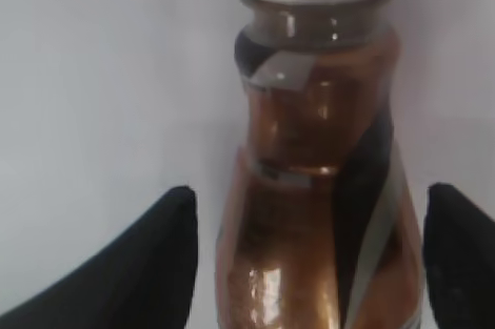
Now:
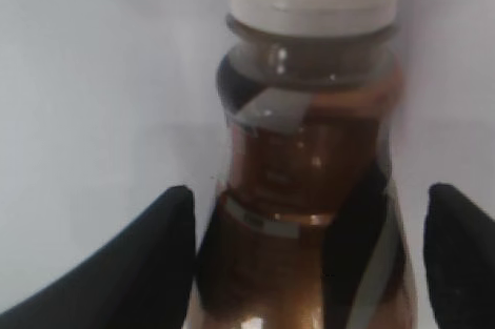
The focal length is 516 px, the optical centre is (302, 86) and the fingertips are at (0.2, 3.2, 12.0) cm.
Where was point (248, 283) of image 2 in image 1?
[266, 231]
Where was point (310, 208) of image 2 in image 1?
[320, 161]
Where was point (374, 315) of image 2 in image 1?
[378, 264]
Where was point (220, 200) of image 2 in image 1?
[241, 159]
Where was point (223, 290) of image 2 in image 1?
[245, 239]
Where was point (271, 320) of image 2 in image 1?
[288, 264]
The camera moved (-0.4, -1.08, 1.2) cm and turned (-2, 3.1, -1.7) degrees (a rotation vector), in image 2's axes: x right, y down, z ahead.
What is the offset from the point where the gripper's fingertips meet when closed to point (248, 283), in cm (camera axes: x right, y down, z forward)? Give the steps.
Same point in image 1: (266, 231)
Lens distortion: small
Without the rotation = (266, 231) rotated by (2, -3.1, 1.7) degrees = (234, 211)
Disparity in y = 211 - 283 = -72 px
Pixels from centre = 211 - 86 = 125 px
Depth = (focal length * move down - pixels from centre * move ahead) / disparity = (516 * (-1.08) - 125 * 1.2) / (-72) = (-557.28 - 150) / (-72) = -707.28 / (-72) = 9.8 cm
Right of the camera = (x - centre x) * depth / focal length = (248 - 302) * 9.8 / 516 = -1.0 cm
Down from the camera = (y - centre y) * depth / focal length = (283 - 86) * 9.8 / 516 = 3.7 cm
From the fingertips = (right, down, depth) - fingertips = (-1.0, 3.7, 9.8) - (0.2, 3.2, 12.0) = (-1.2, 0.5, -2.2) cm
Between the fingers? yes
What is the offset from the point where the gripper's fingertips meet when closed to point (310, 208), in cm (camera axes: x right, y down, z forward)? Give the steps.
Same point in image 1: (320, 161)
Lens distortion: small
Without the rotation = (320, 161) rotated by (2, -3.1, 1.7) degrees = (290, 143)
Disparity in y = 143 - 208 = -65 px
Pixels from centre = 143 - 86 = 57 px
Depth = (focal length * move down - pixels from centre * move ahead) / disparity = (516 * (-1.08) - 57 * 1.2) / (-65) = (-557.28 - 68.4) / (-65) = -625.68 / (-65) = 9.6 cm
Right of the camera = (x - centre x) * depth / focal length = (310 - 302) * 9.6 / 516 = 0.1 cm
Down from the camera = (y - centre y) * depth / focal length = (208 - 86) * 9.6 / 516 = 2.3 cm
From the fingertips = (right, down, depth) - fingertips = (0.1, 2.3, 9.6) - (0.2, 3.2, 12.0) = (-0.1, -0.9, -2.4) cm
Between the fingers? maybe
